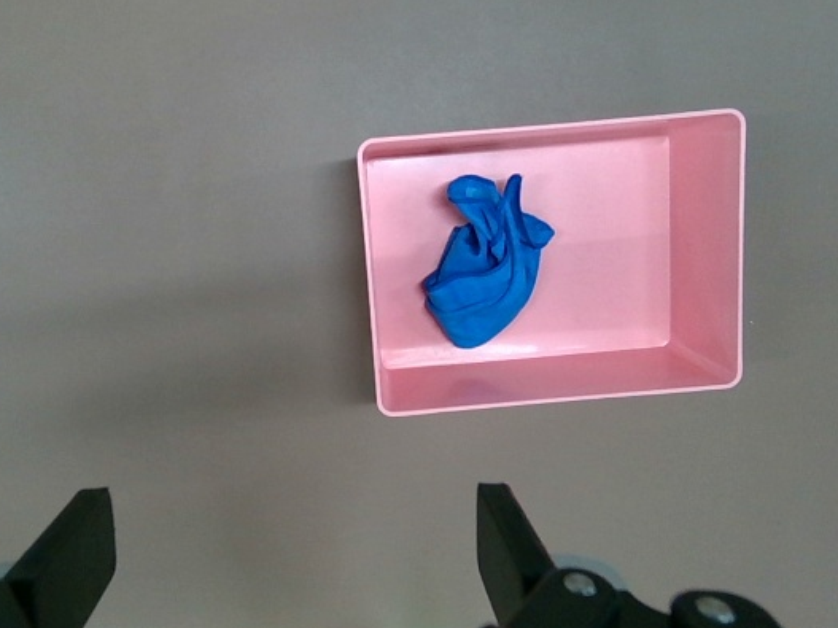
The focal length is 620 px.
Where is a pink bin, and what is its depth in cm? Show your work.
Position in the image: (555, 383)
Opposite edges: (368, 279), (743, 247)
Size in the image = sqrt((743 - 368)**2 + (279 - 247)**2) = 376 px
Actual size ~ 33.2 cm
Depth = focal length * actual size / size in the image = 620 * 33.2 / 376 = 54.7 cm
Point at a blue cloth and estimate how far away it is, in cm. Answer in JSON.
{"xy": [484, 279], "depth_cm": 58.5}
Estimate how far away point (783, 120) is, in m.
0.594
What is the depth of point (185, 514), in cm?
66.7
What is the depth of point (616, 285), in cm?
62.0
